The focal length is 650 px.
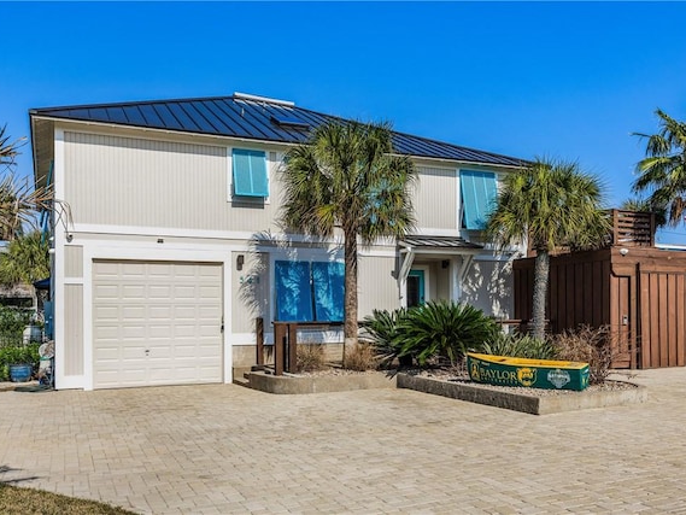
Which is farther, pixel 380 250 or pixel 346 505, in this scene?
pixel 380 250

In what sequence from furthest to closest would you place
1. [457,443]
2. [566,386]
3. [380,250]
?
1. [380,250]
2. [566,386]
3. [457,443]

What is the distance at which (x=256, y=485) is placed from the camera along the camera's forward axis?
20.1ft

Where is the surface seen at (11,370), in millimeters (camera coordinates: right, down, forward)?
(-7258, 2481, 14327)

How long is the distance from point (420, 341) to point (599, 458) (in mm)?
6005

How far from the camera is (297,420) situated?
955 centimetres

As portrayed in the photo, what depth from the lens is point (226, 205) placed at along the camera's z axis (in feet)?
46.7

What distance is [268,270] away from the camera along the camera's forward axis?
14.5 meters

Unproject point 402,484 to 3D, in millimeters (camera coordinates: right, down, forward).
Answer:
(555, 2129, 6117)

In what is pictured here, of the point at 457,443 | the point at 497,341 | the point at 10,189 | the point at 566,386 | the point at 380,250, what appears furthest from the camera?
the point at 380,250

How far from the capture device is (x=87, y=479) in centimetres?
639

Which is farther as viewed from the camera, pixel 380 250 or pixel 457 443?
pixel 380 250

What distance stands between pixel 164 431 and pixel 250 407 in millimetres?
2149

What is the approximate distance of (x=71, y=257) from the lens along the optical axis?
42.3 ft

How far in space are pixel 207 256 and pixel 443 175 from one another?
6.26 metres

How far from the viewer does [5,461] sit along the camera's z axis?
719 cm

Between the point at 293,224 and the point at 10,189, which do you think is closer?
the point at 10,189

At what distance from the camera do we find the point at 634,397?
10.4 meters

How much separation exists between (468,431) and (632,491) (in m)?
2.95

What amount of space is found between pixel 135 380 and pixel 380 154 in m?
6.75

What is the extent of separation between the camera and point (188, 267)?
1395 cm

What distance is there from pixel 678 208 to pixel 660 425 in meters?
9.97

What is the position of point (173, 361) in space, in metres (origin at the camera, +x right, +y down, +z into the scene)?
(-3.57, 2.18, 13.73)
